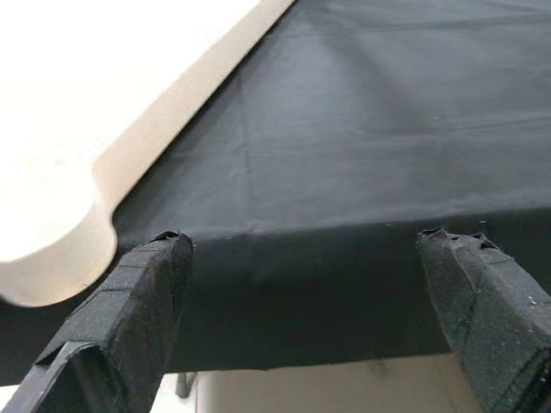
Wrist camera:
- What's the distance from my viewpoint to point (327, 283)?
- 19 cm
- What's the z-distance of point (176, 163) from the camera?
- 23 cm
- Estimate the distance between the camera and point (473, 359).
- 8 cm
- Any idea how far point (327, 283) is from point (360, 261)?
- 2 cm
- Less than 8 cm between the lens and point (360, 261)? Return a boolean.
- false
